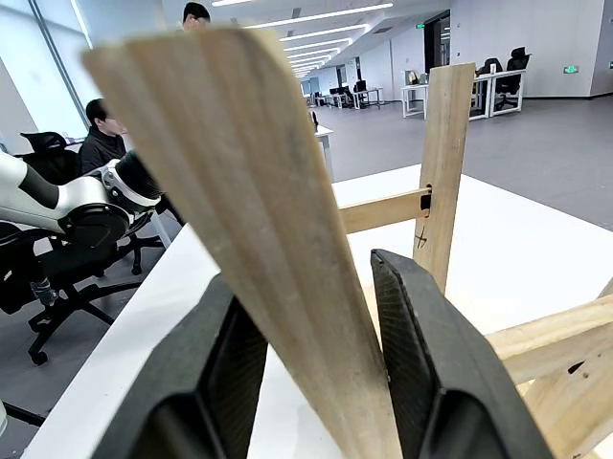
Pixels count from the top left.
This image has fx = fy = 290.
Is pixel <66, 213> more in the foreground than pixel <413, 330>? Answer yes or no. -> no
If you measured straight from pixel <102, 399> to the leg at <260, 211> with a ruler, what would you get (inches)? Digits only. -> 14.8
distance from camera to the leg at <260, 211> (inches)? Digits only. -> 2.2
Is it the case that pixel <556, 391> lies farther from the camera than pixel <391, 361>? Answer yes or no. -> yes
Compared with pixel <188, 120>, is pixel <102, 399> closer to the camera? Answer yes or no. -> no
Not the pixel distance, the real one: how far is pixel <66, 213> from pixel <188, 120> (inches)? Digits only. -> 14.8
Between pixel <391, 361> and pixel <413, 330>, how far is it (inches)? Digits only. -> 0.9
